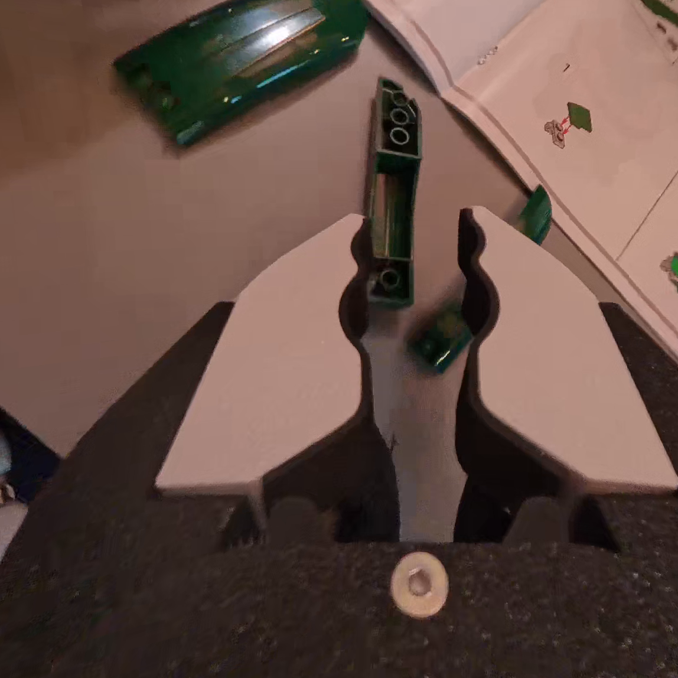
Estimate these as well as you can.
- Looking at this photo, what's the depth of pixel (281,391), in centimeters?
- Around 8.0 cm.
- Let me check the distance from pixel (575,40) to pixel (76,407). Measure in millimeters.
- Around 227 mm.
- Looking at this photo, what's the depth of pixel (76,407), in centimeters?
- Around 14.7 cm.
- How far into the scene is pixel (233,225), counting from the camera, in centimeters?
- Around 15.4 cm.
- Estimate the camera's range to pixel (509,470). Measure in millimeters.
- Around 70 mm.
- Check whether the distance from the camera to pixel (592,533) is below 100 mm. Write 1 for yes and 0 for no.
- 1
